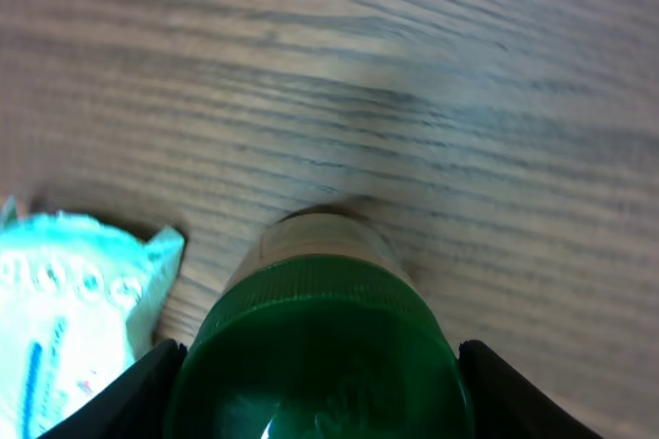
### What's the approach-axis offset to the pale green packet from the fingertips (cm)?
5.8

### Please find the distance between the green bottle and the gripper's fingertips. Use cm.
1.5

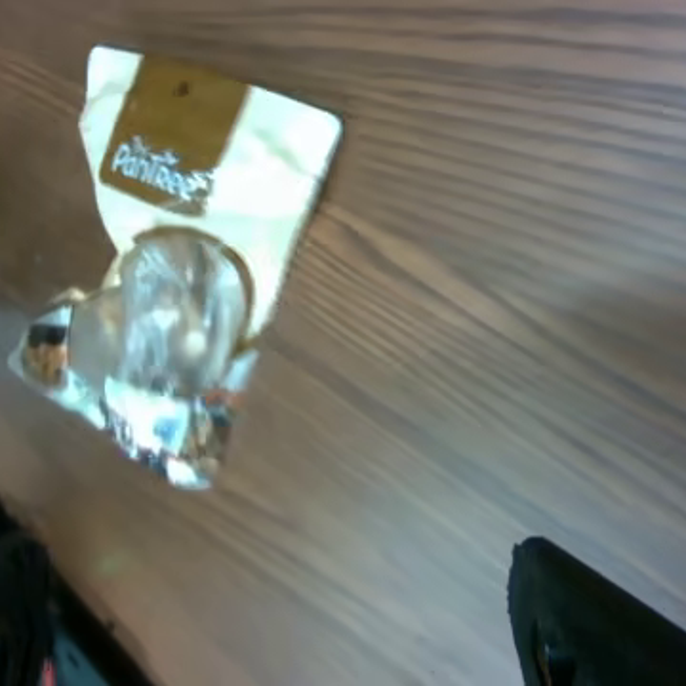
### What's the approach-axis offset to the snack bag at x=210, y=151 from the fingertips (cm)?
21.6

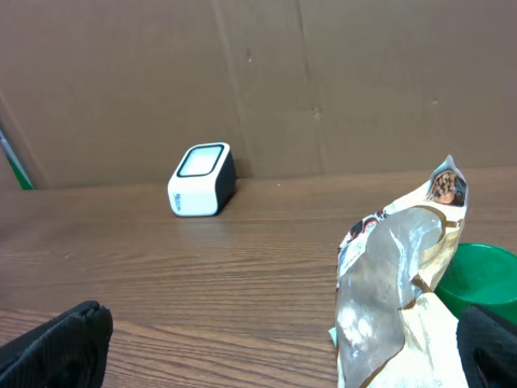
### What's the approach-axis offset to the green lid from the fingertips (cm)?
11.7

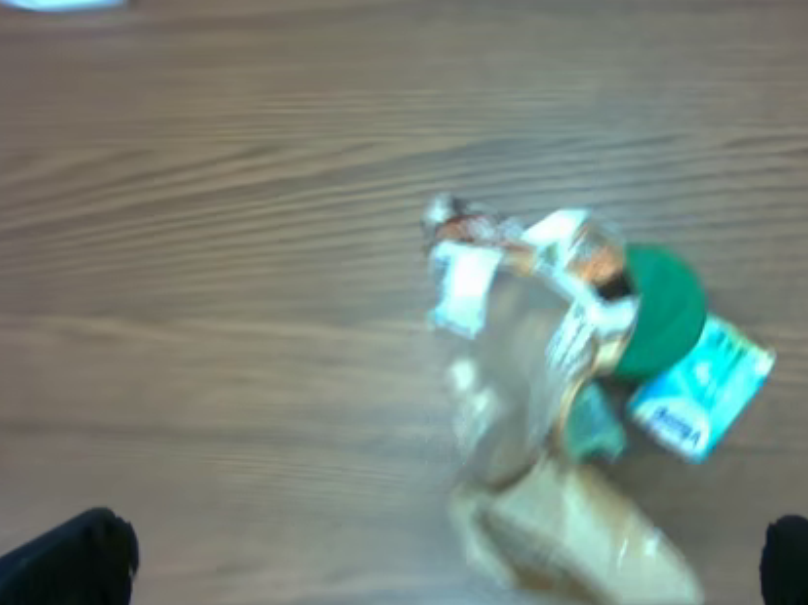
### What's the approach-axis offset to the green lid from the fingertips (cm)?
20.3

